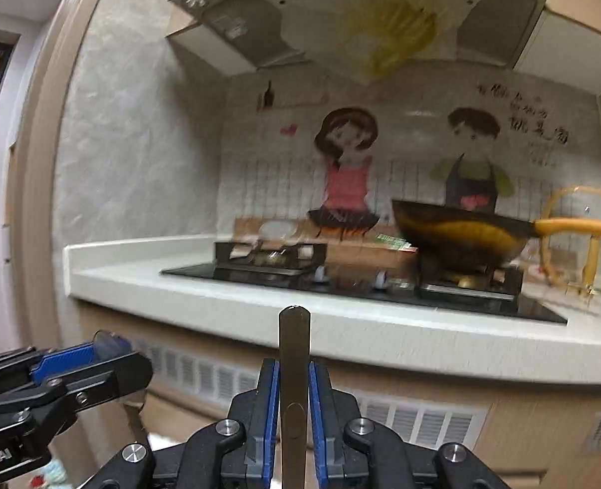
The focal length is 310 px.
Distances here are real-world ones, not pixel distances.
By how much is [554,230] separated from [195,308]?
1.979 feet

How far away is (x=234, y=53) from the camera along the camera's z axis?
2.883ft

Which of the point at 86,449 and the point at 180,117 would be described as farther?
the point at 180,117

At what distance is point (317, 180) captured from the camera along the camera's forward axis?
95.0cm

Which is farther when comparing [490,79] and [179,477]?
[490,79]

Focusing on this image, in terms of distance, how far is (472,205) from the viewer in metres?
0.792

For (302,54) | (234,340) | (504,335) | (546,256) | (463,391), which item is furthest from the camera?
(302,54)

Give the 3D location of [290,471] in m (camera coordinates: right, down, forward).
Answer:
(-0.004, 0.089, 0.097)

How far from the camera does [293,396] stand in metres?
0.097

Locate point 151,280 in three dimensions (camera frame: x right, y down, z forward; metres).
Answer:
(-0.246, 0.054, 0.463)

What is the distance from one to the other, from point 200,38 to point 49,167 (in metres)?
0.595

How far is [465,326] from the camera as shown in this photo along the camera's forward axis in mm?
292

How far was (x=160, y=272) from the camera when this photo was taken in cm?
52.7

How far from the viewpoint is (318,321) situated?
339 mm

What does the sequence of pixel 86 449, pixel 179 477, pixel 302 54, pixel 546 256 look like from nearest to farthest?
pixel 179 477, pixel 86 449, pixel 546 256, pixel 302 54

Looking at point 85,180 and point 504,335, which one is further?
point 85,180

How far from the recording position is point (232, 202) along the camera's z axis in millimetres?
1060

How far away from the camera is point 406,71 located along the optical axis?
834mm

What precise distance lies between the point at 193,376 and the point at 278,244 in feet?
1.232

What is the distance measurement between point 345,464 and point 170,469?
45 mm

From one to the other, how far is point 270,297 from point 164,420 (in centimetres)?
35.7

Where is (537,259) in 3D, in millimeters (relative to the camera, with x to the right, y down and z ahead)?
(715, 16, 724)

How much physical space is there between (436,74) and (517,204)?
0.468 meters
